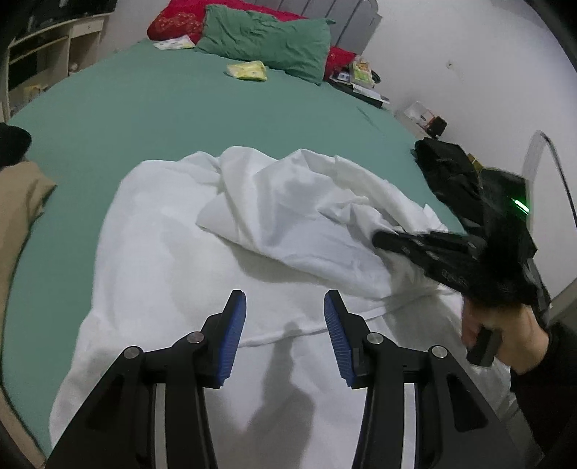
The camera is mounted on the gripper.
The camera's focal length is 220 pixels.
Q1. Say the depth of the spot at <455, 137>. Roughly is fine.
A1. ~170cm

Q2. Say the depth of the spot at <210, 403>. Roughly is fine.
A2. ~10cm

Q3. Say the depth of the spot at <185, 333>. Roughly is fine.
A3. ~12cm

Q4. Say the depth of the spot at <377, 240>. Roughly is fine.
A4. ~19cm

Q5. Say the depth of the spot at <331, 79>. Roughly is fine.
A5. ~95cm

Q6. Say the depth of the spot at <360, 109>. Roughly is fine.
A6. ~78cm

